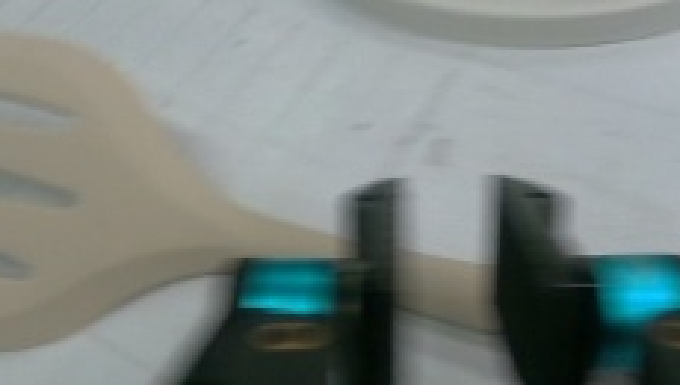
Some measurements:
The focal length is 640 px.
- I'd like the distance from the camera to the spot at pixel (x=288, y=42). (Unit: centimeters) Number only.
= 22
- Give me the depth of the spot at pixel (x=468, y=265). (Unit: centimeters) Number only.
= 15
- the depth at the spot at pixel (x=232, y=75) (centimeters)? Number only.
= 21
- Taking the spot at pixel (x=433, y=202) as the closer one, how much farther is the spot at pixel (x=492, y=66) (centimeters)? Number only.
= 3
